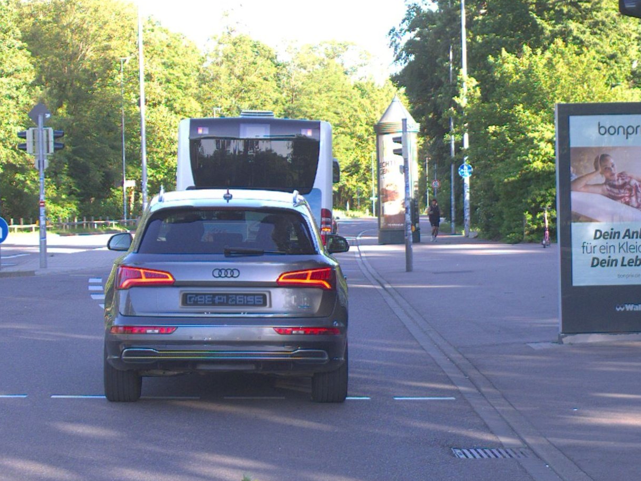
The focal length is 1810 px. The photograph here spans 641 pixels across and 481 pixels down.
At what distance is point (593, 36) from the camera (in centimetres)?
7606

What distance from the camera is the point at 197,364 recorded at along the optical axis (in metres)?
12.8

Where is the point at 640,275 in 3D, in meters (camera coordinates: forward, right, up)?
(18.37, 3.23, -0.35)

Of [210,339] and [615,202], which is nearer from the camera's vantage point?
[210,339]

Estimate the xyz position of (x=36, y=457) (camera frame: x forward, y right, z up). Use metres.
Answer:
(11.12, -1.75, -1.33)

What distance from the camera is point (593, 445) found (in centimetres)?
1182

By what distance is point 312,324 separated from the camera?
1291 centimetres

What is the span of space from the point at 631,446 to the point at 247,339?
9.36 ft

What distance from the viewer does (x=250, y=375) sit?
13.0 m

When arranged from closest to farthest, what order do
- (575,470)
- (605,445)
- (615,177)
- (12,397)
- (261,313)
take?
(575,470) → (605,445) → (261,313) → (12,397) → (615,177)

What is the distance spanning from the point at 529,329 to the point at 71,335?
5257mm

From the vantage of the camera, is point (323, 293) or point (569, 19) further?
point (569, 19)

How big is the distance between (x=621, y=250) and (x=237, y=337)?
6648 millimetres

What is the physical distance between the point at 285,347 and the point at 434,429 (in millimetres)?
1206

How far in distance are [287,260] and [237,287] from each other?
411 mm

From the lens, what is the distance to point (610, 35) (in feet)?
246

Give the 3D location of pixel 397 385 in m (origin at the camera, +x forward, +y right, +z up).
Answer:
(15.64, 0.66, -1.24)

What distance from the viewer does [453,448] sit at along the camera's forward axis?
11869 mm

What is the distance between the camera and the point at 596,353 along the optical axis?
17.7 meters

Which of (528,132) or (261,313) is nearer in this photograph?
(261,313)

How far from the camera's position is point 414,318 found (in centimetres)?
2390

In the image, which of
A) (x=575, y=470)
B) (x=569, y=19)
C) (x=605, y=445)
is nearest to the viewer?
(x=575, y=470)

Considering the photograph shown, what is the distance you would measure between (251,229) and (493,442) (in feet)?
7.68
